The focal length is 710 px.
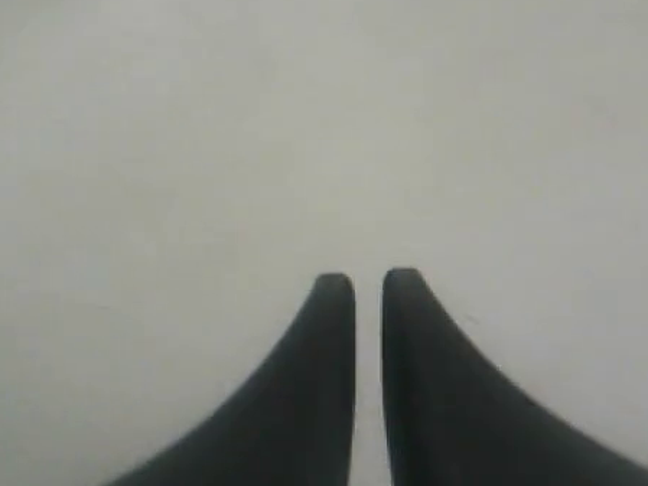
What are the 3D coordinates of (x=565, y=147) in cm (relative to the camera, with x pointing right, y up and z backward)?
(8.5, 3.3, -24.5)

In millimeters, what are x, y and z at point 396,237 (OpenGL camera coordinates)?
(29, 2, -288)

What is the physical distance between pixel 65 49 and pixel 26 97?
4.2 centimetres

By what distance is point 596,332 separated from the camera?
252 millimetres

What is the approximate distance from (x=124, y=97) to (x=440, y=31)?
17.0 centimetres

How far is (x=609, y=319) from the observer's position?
24.9 cm

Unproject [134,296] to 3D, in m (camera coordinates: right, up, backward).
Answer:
(-0.097, -0.027, -0.374)

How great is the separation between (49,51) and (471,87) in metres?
0.233

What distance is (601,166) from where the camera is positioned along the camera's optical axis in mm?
240

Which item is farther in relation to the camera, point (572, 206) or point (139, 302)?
point (139, 302)

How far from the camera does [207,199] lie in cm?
33.7

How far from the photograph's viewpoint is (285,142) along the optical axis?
30.7 centimetres

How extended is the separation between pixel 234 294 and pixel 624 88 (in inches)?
7.63

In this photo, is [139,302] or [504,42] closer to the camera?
[504,42]

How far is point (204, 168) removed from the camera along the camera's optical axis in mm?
335

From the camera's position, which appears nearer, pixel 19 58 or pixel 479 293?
pixel 479 293

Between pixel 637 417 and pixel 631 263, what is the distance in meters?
0.054

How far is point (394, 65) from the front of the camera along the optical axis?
27.3 cm

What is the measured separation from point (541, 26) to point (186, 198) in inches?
7.23

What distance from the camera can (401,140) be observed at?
0.277m

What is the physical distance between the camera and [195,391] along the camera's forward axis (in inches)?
14.24
